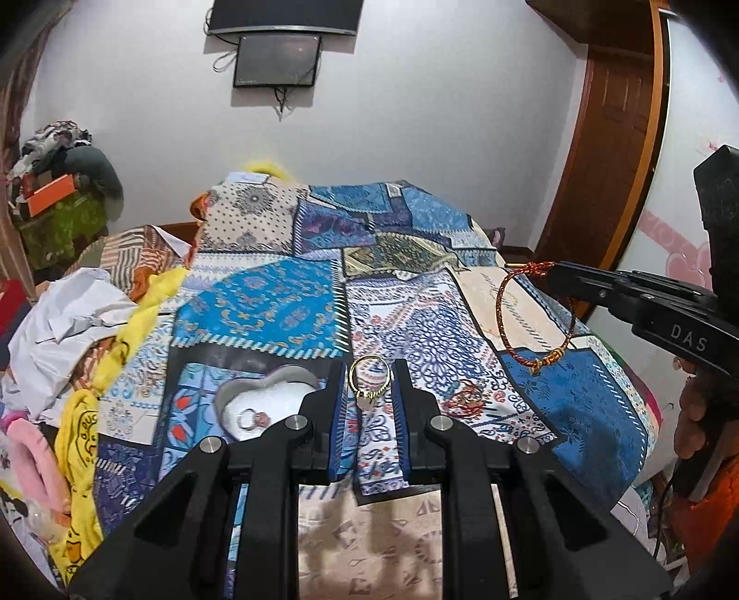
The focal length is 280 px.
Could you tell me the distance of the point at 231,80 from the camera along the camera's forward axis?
0.960 metres

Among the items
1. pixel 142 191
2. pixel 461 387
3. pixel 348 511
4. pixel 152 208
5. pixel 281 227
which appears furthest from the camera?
pixel 152 208

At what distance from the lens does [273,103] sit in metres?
1.109

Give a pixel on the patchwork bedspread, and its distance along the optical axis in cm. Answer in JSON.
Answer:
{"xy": [259, 309], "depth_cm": 35.2}

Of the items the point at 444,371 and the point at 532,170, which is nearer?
the point at 444,371

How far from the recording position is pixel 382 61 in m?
1.092

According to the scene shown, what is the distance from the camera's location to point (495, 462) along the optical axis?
0.063 metres

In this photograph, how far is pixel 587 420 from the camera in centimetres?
19.5

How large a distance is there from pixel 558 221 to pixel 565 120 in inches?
33.50

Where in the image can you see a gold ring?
(368, 378)

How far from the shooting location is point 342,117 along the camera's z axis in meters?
1.256

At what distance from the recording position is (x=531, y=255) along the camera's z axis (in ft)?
7.110

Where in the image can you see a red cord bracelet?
(530, 318)

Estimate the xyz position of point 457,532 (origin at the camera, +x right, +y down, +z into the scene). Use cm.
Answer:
(1.8, 4.8, 4.1)

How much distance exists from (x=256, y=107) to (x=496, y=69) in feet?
4.687

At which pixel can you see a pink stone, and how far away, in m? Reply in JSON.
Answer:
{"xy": [263, 419], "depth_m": 0.214}

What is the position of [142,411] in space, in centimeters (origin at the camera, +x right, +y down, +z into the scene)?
(-26.1, 13.1, 22.5)

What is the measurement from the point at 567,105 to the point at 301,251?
2315 mm

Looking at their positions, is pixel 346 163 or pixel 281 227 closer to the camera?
pixel 281 227

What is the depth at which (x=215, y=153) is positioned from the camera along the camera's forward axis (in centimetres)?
117.4

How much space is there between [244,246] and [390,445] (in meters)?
0.521
